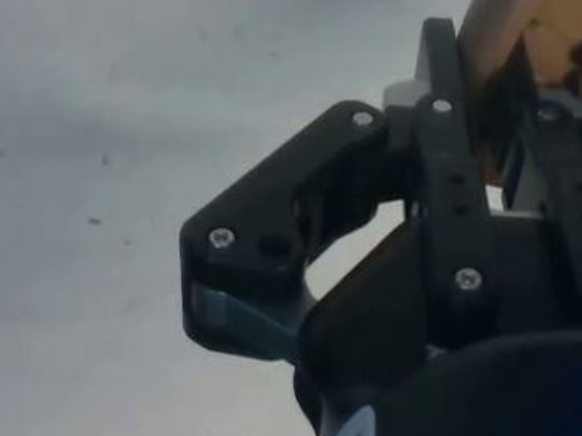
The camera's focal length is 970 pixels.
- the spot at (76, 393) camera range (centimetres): 50
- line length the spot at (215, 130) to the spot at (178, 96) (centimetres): 2
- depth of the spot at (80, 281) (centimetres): 45
